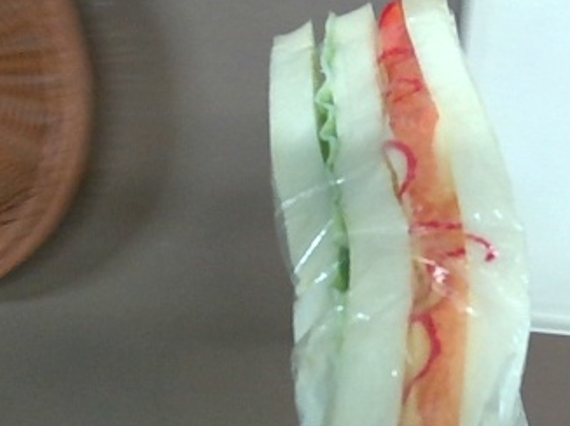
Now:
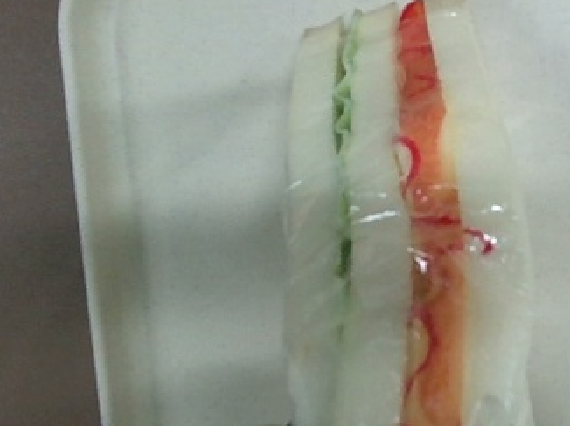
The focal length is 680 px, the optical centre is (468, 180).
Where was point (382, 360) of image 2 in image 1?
moved
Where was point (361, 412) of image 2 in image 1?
moved
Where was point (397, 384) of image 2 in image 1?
moved
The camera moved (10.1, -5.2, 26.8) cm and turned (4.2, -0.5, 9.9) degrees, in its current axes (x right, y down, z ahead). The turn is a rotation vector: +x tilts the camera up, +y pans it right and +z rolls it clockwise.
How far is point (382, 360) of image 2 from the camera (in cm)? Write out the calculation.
Match in image 1: it moved, so can't triangulate
Depth by eye ≈ 11.6 cm
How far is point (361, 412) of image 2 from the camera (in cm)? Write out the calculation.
Match in image 1: it moved, so can't triangulate
Depth by eye ≈ 11.2 cm
